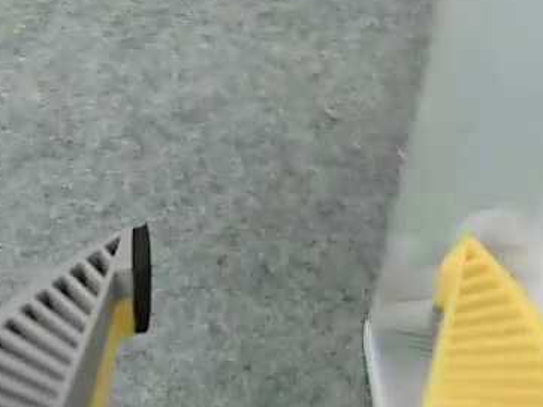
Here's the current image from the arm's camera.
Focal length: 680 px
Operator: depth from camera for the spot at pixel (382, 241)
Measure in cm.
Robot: 36.0
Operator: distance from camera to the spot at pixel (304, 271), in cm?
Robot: 34.2
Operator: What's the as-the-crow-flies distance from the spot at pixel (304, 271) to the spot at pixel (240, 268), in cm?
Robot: 3.2
